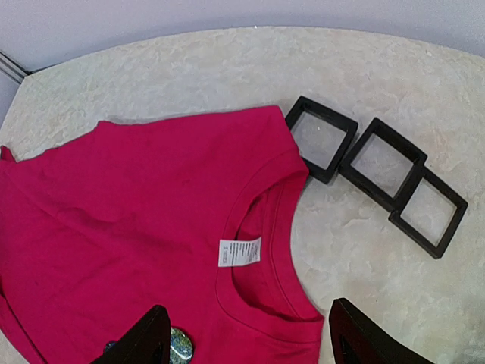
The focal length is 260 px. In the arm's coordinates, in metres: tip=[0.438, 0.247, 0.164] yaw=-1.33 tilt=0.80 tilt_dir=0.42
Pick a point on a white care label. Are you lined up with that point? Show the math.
White care label: pixel (236, 253)
Going straight down, the gripper lands at: (275, 291)
Offset right in the picture ≈ -0.030 m
Offset up in the picture ≈ 0.035 m
Picture right, in the arm's axes = (cos(yaw), sin(yaw)) = (cos(-1.33), sin(-1.33)) = (0.238, -0.971)
Picture up, in the arm's axes = (-sin(yaw), cos(yaw)) = (0.971, 0.238)
Move = offset right × picture right + offset up × picture up = -0.030 × (0.238, -0.971) + 0.035 × (0.971, 0.238) = (0.027, 0.037) m
New position = tip + move = (0.438, 0.247) + (0.027, 0.037) = (0.465, 0.284) m
Length of the move = √(0.027² + 0.037²) = 0.046 m
Lined up (within 0.02 m)? 0.046 ≥ 0.02, so no
